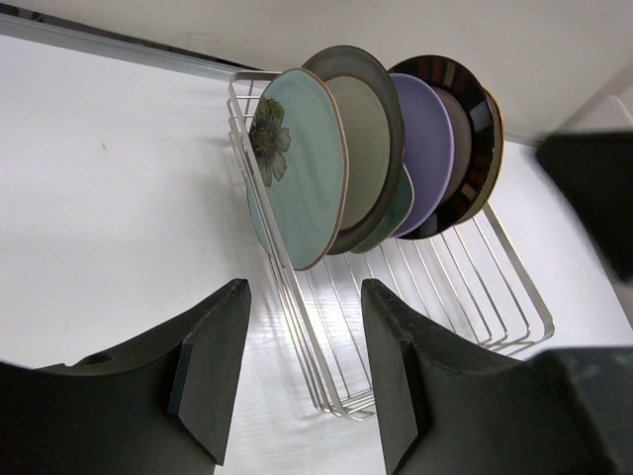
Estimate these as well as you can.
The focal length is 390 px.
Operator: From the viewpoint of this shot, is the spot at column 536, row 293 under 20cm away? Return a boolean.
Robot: false
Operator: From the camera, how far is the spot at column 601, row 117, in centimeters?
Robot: 80.7cm
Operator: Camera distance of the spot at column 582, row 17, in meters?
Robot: 0.627m
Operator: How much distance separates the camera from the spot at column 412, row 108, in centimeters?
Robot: 43.3cm
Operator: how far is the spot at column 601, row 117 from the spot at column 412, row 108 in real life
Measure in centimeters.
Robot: 62.7cm
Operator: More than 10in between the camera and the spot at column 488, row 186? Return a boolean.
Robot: true
